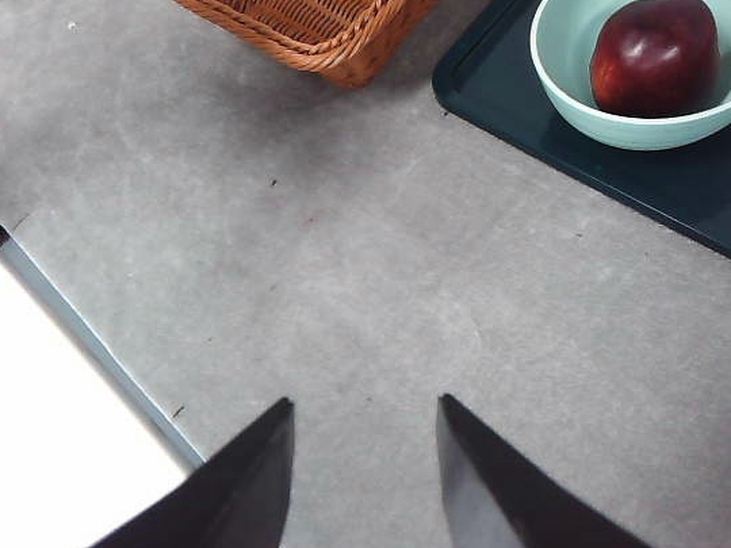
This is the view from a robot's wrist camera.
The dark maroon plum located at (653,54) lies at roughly 29.5 cm from the camera.
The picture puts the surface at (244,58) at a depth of 46.1 cm.
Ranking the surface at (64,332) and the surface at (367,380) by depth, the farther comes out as the surface at (64,332).
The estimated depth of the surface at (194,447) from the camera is 34.6 cm.
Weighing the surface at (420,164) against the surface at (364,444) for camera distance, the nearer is the surface at (364,444).
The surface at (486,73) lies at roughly 38.7 cm from the camera.
